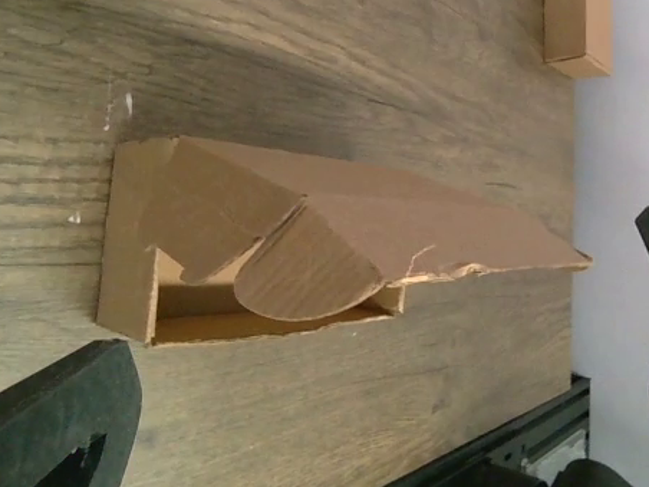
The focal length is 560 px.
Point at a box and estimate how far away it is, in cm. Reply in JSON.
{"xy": [237, 242], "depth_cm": 20.0}
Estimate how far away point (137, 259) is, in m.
0.253
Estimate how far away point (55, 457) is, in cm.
7.4
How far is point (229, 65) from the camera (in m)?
0.340
